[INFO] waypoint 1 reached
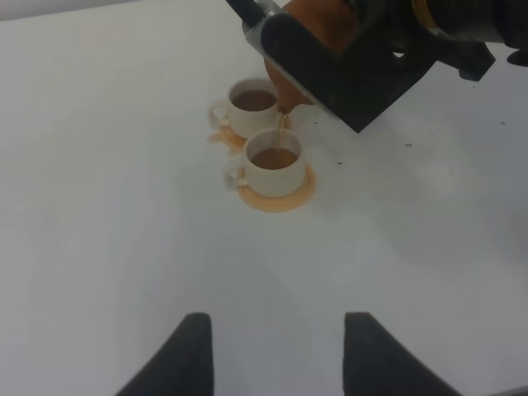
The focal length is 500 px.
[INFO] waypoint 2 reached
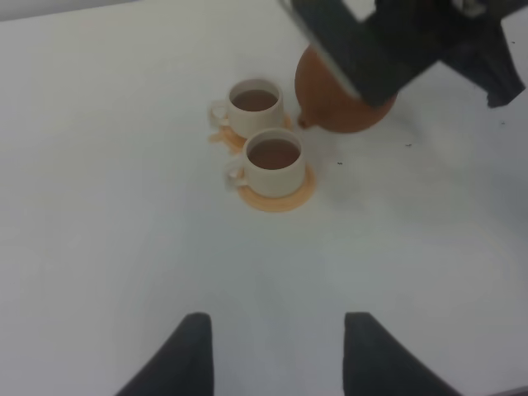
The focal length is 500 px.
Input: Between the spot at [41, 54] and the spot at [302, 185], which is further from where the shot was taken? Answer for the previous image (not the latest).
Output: The spot at [41, 54].
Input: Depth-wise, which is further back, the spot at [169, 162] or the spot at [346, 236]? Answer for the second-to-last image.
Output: The spot at [169, 162].
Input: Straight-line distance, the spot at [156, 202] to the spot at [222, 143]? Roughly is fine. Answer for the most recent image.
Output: Roughly 7 centimetres.
